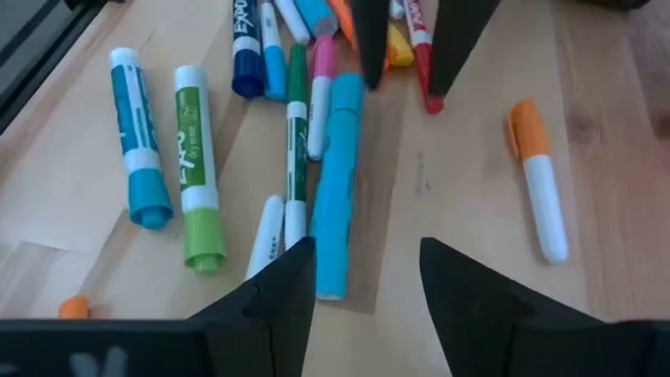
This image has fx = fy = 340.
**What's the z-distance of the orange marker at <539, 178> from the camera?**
The orange marker at <539, 178> sits about 15.8 centimetres away.

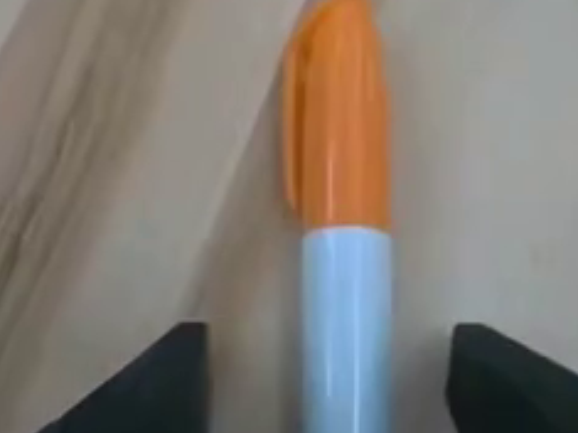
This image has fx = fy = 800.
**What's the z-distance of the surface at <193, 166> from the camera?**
The surface at <193, 166> sits about 10.5 centimetres away.

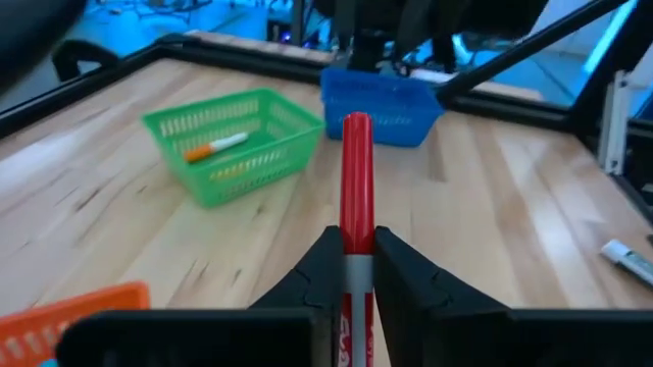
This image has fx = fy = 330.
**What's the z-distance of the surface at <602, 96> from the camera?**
The surface at <602, 96> sits about 49.2 centimetres away.

